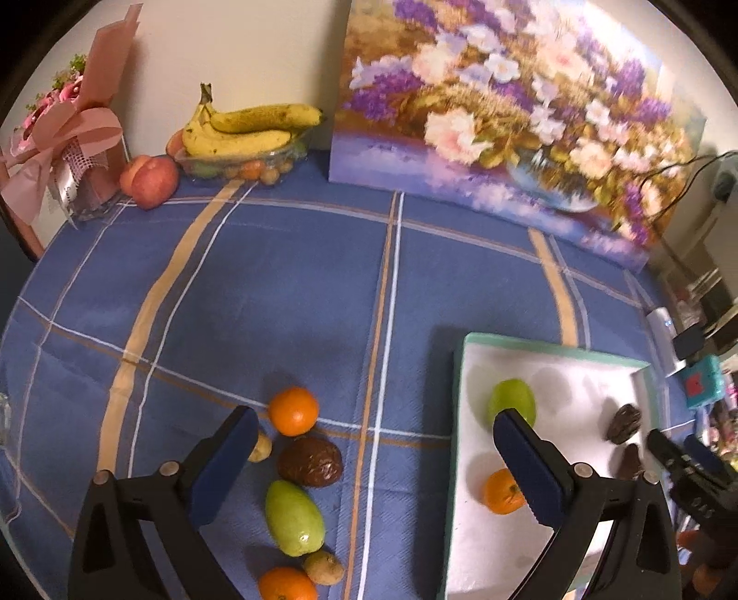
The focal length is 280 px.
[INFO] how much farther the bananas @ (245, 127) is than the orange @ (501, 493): 5.0 inches.
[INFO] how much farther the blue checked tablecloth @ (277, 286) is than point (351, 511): 3.2 inches.
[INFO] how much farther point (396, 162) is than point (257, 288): 2.8 inches.
